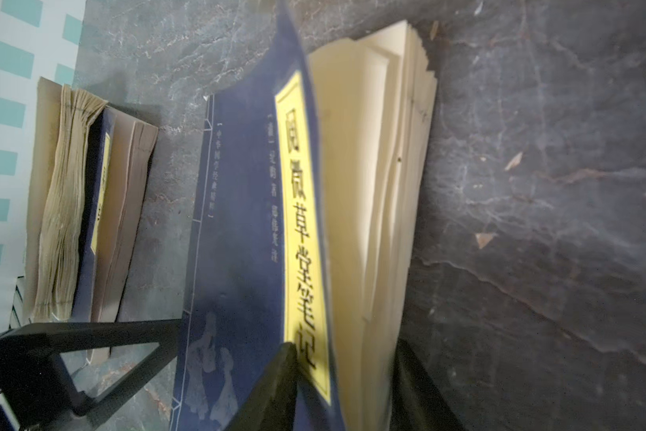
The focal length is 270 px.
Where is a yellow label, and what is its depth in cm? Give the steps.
Location: (108, 141)
Opposite edges: (93, 252), (109, 135)
Size in the image = √((109 - 93)² + (252 - 135)²) = 118 px
Physical size ≈ 9.3 cm
Depth = focal length · physical size / size in the image = 270 · 9.3 / 118 = 21.3 cm
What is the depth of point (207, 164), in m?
0.161
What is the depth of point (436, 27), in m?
0.097
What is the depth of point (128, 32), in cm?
23.7
